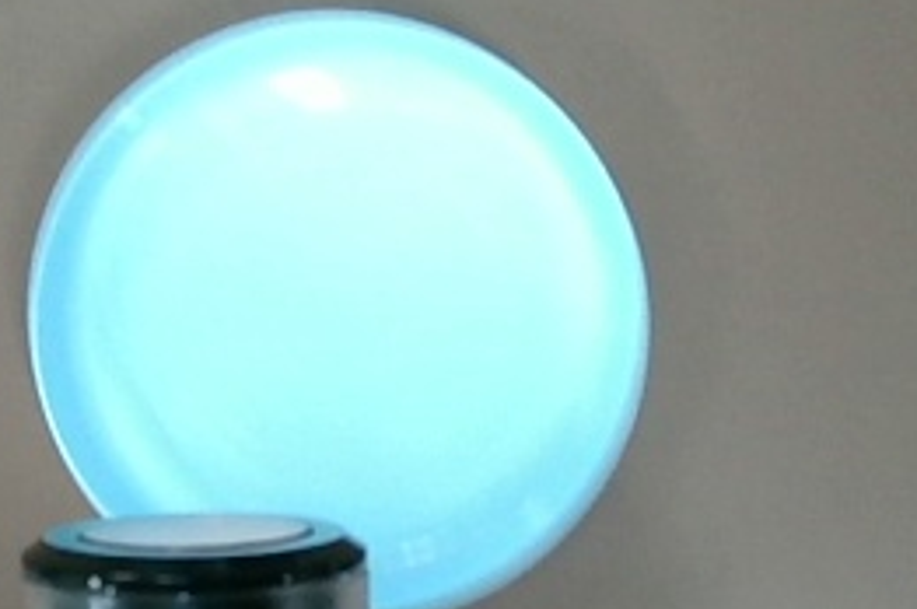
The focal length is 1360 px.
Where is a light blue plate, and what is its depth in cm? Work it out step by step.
Position in the image: (341, 292)
Edge pixels: (59, 189), (636, 413)
Apparent span = sqrt((636 - 59)^2 + (413 - 189)^2) = 619 px
True span: about 18.7 cm
Depth = focal length * true span / apparent span = 1360 * 18.7 / 619 = 41.1 cm
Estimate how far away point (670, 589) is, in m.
0.440
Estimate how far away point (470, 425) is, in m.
0.427
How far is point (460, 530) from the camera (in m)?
0.429
